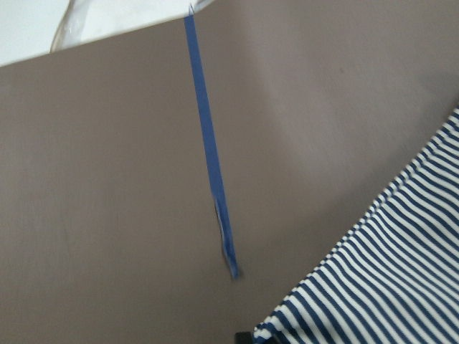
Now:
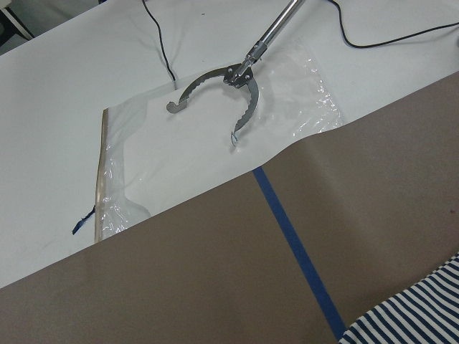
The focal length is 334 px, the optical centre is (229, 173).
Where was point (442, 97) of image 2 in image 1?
out of view
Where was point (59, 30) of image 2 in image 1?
out of view
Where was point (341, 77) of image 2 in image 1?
out of view
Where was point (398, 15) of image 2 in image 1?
out of view
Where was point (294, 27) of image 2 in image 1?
out of view
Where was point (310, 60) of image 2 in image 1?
out of view
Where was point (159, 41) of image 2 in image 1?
out of view
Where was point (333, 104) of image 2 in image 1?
hidden
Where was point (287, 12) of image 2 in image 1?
out of view
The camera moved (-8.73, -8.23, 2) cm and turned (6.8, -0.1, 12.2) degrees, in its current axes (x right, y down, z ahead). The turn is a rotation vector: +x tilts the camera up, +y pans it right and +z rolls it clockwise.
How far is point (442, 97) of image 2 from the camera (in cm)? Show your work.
Match in image 1: out of view, so can't triangulate
Estimated depth: about 31.0 cm
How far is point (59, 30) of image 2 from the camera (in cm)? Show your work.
Match in image 1: out of view, so can't triangulate
Estimated depth: about 79.9 cm
